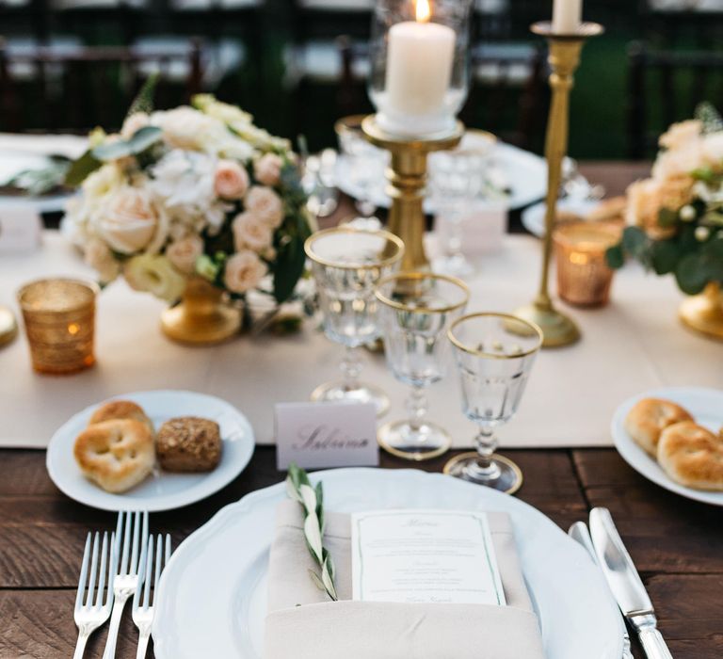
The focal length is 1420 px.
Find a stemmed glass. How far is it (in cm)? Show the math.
Location: (418, 353)
Edge pixels: (412, 458), (422, 272)
Apparent size = √((422 − 412)² + (458 − 272)²) = 186 px
Real size ≈ 15.3 cm
Distance = focal length × real size / apparent size = 1420 × 15.3 / 186 = 116.8 cm
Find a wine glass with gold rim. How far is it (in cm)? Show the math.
Location: (351, 300)
Edge pixels: (351, 400), (353, 229)
Apparent size = √((353 − 351)² + (400 − 229)²) = 171 px
Real size ≈ 14.7 cm
Distance = focal length × real size / apparent size = 1420 × 14.7 / 171 = 122.1 cm
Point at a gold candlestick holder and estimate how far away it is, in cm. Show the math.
Location: (554, 158)
Edge pixels: (546, 345), (566, 34)
Apparent size = √((566 − 546)² + (345 − 34)²) = 312 px
Real size ≈ 28.7 cm
Distance = focal length × real size / apparent size = 1420 × 28.7 / 312 = 130.6 cm
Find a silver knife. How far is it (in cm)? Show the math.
Location: (586, 543)
Edge pixels: (576, 522), (632, 658)
Apparent size = √((632 − 576)² + (658 − 522)²) = 147 px
Real size ≈ 11.0 cm
Distance = focal length × real size / apparent size = 1420 × 11.0 / 147 = 106.3 cm
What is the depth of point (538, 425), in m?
1.228
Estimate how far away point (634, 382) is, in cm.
130.5
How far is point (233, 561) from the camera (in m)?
1.019
